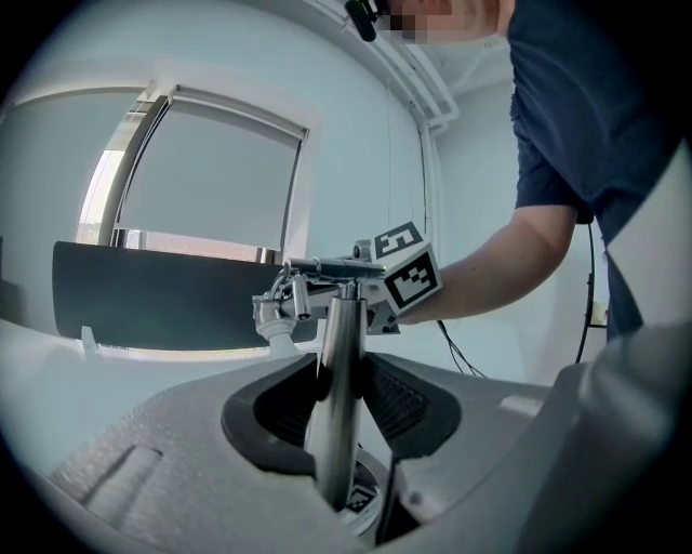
Input: How far does the camera sit from the point at x=235, y=232 in cm?
Output: 58.8
Input: Calculate the distance from the point at x=226, y=233 to the point at x=384, y=292. (Unit: cm)
Output: 68.3
Input: Give an estimate of the distance between the point at x=298, y=218 and the point at x=473, y=203. (Unit: cm)
Output: 149.7
Input: Hey, which is nearer the camera, the point at x=226, y=233 or the point at x=436, y=187?
Output: point at x=226, y=233
